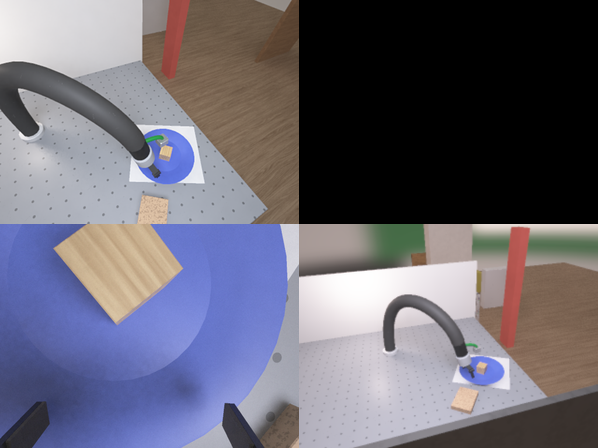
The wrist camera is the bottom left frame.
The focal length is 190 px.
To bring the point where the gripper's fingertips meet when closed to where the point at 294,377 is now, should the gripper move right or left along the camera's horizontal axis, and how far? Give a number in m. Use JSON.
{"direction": "right", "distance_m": 0.126}

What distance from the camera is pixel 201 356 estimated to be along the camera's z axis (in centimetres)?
13.4

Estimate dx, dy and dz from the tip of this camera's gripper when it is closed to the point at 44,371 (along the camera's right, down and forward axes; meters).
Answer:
(-0.058, -0.022, 0.012)

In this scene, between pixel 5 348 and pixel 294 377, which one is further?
pixel 294 377

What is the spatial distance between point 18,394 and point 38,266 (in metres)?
0.08

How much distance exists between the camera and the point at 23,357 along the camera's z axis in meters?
0.12

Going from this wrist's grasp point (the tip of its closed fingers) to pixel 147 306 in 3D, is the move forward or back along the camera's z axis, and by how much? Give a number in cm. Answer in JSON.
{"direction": "forward", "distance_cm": 2.2}

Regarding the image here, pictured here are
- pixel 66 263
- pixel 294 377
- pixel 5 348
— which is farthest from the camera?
pixel 294 377

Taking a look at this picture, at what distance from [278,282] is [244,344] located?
0.159ft

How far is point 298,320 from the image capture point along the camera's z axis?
0.15 m

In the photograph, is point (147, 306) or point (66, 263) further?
point (147, 306)

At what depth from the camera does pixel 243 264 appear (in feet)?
0.44

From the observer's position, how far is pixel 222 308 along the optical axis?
13.6 centimetres

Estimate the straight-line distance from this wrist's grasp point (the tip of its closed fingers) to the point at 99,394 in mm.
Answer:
30

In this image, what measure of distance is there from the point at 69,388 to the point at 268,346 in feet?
0.45

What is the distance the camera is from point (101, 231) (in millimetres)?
85

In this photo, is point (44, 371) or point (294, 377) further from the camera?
point (294, 377)

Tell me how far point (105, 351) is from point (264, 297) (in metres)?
0.12

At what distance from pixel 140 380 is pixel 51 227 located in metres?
0.12

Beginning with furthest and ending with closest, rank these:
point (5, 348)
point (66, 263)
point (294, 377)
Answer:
point (294, 377)
point (5, 348)
point (66, 263)

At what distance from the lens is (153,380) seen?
0.13 m

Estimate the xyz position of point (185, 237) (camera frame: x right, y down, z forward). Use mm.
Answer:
(25, -69, 134)

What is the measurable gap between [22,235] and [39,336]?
0.209 feet

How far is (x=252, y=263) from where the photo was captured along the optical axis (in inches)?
5.21

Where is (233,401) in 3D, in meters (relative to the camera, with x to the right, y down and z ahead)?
(0.056, 0.044, 0.129)

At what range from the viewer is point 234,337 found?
0.13 m

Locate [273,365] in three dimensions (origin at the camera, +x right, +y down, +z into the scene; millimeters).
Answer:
(98, 23, 152)
